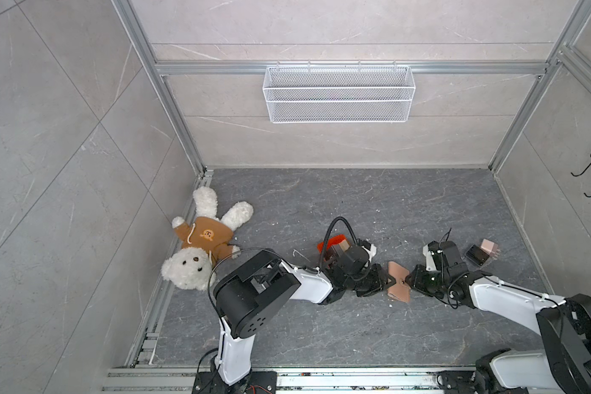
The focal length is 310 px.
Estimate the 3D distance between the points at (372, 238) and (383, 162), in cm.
36.9
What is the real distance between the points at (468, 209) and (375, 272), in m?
0.503
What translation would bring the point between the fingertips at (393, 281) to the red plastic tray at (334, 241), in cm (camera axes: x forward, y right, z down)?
9.0, -16.9, -10.3
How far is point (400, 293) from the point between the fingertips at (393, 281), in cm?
4.1
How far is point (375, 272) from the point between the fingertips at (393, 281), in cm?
10.6
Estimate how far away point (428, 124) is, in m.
1.121
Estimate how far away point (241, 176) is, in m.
1.214
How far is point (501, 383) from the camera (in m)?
0.625
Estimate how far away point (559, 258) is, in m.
0.934
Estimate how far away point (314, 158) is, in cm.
123.4
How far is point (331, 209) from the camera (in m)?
1.100
